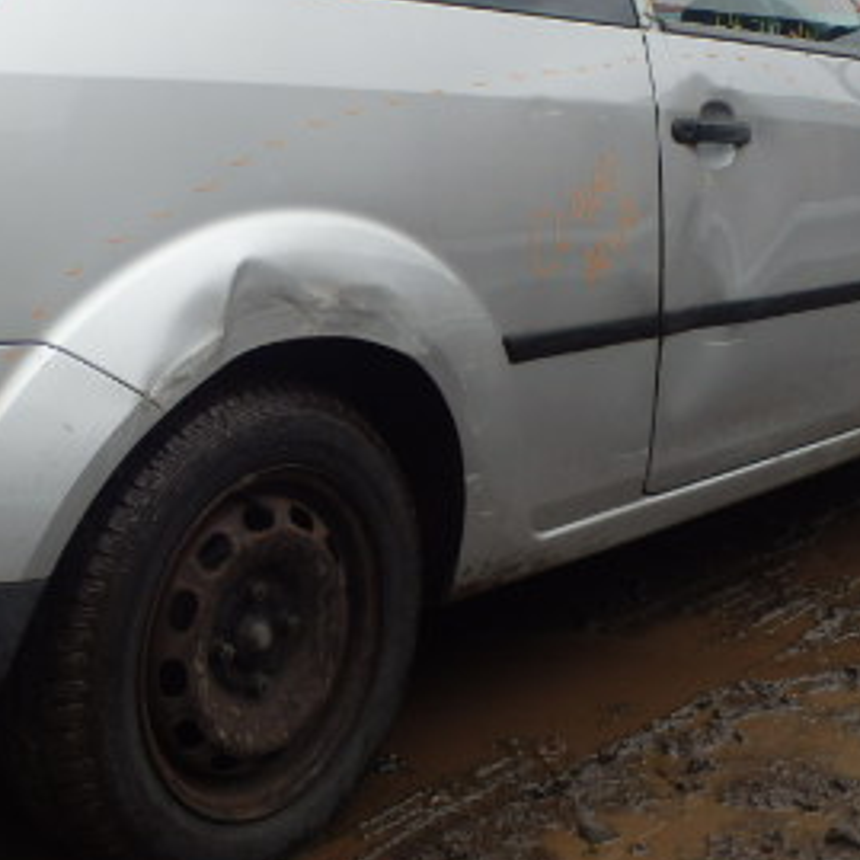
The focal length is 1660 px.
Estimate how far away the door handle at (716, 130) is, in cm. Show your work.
Opposite edges: (670, 132), (752, 133)
True size ≈ 11.8 cm
Apparent size = √((752 − 670)² + (133 − 132)²) = 82 px
Depth = focal length × true size / apparent size = 1660 × 11.8 / 82 = 238.9 cm
